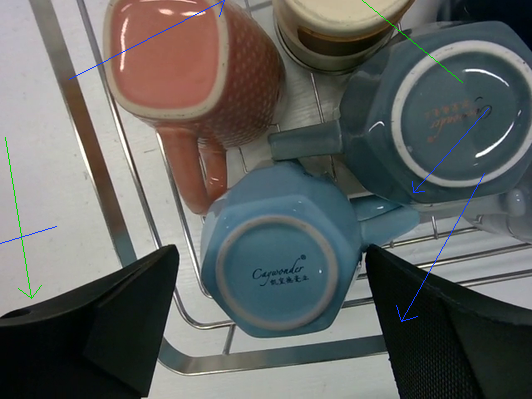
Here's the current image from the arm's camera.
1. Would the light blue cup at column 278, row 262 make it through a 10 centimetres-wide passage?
yes
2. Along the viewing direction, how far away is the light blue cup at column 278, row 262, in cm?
It's about 12.6 centimetres away.
